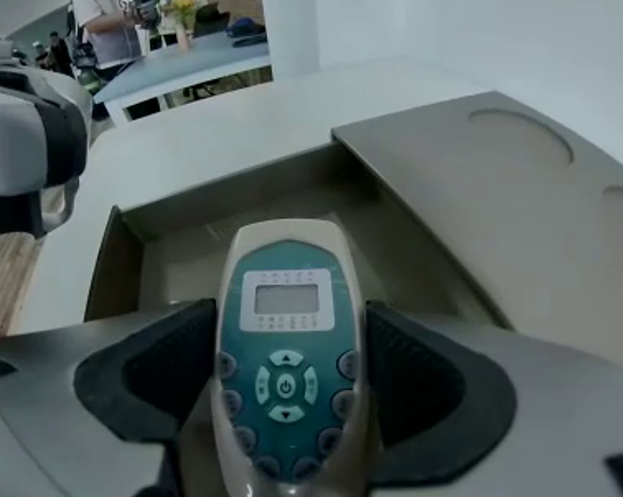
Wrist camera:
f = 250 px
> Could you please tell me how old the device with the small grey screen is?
I'm afraid the photo can't show how old the device is.
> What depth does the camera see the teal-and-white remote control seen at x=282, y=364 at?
3.4 inches
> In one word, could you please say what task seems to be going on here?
Grasping
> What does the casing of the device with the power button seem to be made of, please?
It seems to be made of plastic.
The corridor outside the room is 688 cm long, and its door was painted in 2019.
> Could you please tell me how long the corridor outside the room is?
The corridor outside the room is 688 cm long.
